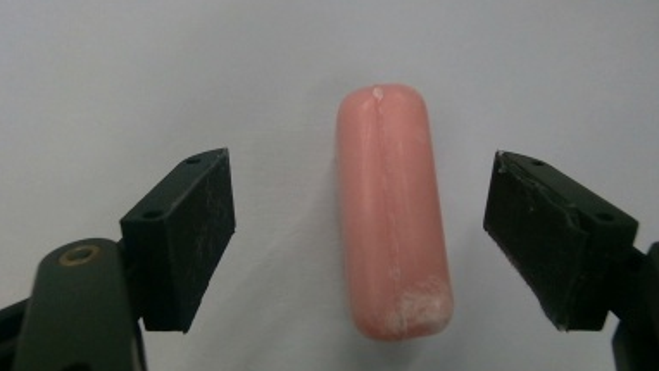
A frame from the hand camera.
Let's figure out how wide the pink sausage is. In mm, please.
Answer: 31 millimeters
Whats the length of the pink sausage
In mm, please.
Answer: 76 millimeters
